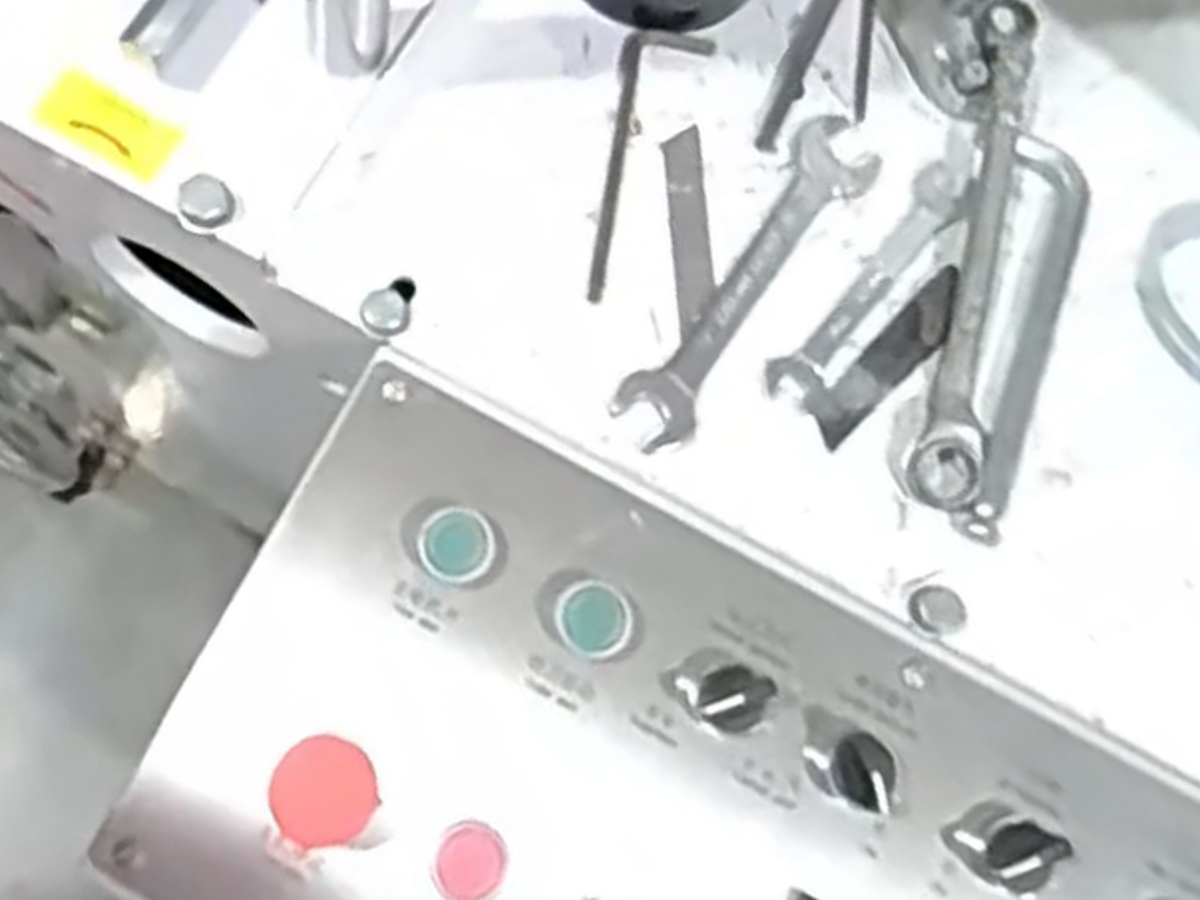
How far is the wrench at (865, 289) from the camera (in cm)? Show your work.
Opposite edges: (958, 172), (777, 398)
Real size across the line of sight ≈ 12.6 cm
Apparent size = √((958 - 777)² + (398 - 172)²) = 290 px
Focal length ≈ 1360 px
Depth = focal length · real size / apparent size = 1360 · 12.6 / 290 = 59.1 cm
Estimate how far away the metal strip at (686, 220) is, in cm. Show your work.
Opposite edges: (678, 132), (697, 321)
Real size across the line of sight ≈ 8.3 cm
Apparent size = √((697 - 678)² + (321 - 132)²) = 190 px
Depth = focal length · real size / apparent size = 1360 · 8.3 / 190 = 59.4 cm
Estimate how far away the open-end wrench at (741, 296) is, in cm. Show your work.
Opposite edges: (858, 128), (636, 443)
Real size across the line of sight ≈ 16.5 cm
Apparent size = √((858 - 636)² + (443 - 128)²) = 385 px
Depth = focal length · real size / apparent size = 1360 · 16.5 / 385 = 58.3 cm
